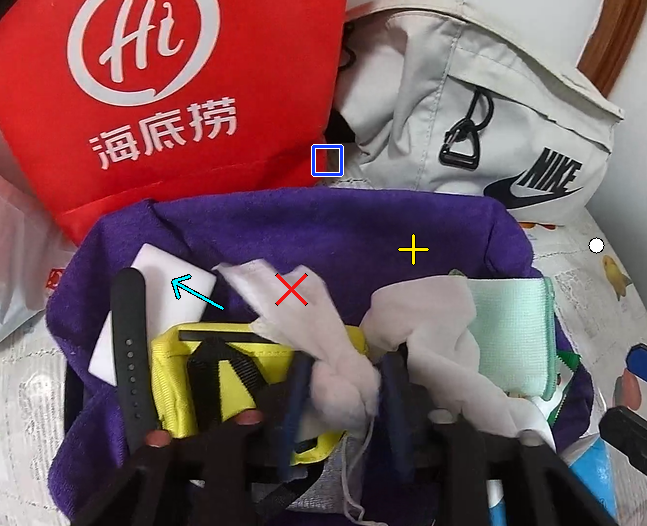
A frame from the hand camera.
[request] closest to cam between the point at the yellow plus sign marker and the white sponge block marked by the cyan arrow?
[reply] the white sponge block marked by the cyan arrow
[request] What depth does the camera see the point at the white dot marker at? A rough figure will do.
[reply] 284mm
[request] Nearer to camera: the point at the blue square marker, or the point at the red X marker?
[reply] the point at the red X marker
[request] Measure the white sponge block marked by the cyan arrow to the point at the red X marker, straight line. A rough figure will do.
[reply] 71mm
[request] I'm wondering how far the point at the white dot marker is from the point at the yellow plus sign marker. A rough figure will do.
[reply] 308mm
